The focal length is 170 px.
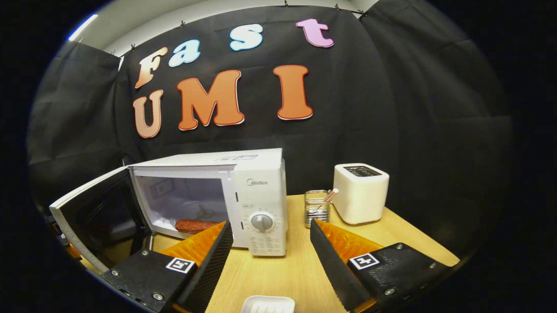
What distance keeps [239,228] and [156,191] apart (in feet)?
1.102

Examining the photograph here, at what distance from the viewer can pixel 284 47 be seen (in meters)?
0.652

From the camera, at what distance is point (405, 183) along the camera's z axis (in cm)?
63.4

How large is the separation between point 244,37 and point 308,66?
0.399 metres

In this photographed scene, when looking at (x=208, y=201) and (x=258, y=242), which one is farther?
(x=208, y=201)

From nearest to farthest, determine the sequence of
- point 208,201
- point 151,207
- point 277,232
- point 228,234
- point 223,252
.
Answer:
point 223,252, point 228,234, point 277,232, point 151,207, point 208,201

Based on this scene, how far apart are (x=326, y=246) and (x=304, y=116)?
0.668 metres

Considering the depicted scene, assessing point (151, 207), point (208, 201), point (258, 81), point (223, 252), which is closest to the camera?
point (223, 252)

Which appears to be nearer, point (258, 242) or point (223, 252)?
point (223, 252)

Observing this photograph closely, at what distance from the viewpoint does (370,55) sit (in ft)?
2.119

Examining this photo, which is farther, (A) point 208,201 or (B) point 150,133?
(B) point 150,133

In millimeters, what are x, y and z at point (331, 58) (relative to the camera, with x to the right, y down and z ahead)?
(277, -553, 659)

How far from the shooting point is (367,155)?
28.47 inches

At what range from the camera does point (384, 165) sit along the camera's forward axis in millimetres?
726

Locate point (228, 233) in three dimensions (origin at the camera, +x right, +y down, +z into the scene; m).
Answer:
(-0.044, 0.081, 0.131)

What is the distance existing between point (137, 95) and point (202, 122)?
58.1 centimetres

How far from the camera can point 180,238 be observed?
14.00 inches

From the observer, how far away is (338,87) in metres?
0.681

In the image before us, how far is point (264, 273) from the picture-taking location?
251 mm

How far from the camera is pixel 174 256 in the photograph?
0.231 ft

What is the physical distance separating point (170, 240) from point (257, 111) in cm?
66.0

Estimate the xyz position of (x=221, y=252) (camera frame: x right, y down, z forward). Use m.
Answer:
(-0.042, 0.085, 0.101)

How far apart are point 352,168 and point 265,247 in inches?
14.14
